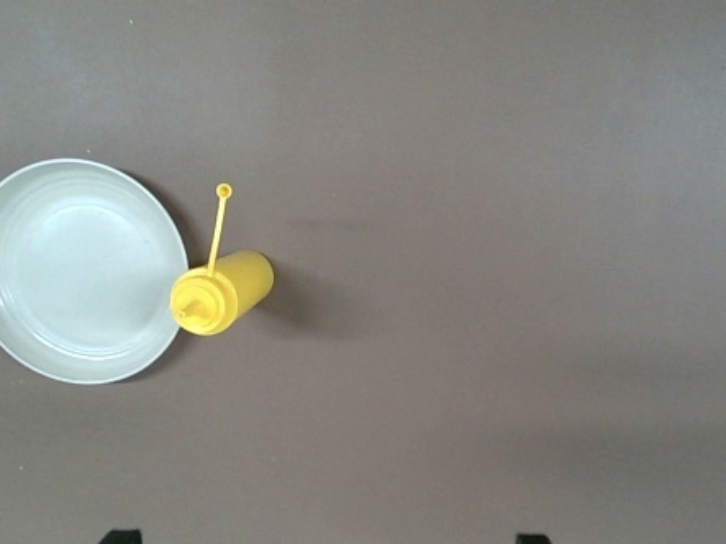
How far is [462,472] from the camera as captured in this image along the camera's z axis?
589mm

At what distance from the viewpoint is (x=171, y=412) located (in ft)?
1.959

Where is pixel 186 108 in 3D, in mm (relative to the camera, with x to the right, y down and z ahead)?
(-153, -140, 562)

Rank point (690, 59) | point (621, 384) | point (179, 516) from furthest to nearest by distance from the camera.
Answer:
point (179, 516) > point (621, 384) > point (690, 59)

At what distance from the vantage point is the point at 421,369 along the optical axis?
22.77 inches

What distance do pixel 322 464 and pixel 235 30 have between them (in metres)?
0.396

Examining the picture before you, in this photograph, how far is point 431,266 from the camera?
1.859 ft

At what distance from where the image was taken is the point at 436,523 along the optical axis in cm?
59.8

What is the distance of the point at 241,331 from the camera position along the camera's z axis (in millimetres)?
583

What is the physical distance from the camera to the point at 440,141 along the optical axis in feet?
1.817

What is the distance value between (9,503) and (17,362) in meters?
0.148

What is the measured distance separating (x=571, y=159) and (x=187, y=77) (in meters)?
0.337

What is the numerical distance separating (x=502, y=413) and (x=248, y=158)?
1.069 ft

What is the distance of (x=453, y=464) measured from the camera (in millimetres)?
589

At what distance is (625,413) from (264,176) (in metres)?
0.394

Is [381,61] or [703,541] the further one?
[703,541]

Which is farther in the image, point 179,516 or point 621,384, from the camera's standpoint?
point 179,516

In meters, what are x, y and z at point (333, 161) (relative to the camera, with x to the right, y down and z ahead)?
(-0.025, -0.095, 0.560)

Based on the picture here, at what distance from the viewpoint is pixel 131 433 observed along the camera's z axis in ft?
1.977

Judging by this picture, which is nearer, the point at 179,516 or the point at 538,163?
the point at 538,163

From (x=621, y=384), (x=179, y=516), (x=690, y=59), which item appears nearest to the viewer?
(x=690, y=59)

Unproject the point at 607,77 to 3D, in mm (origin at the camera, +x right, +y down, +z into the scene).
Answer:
(206, -163, 541)

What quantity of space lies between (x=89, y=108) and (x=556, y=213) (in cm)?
41.8
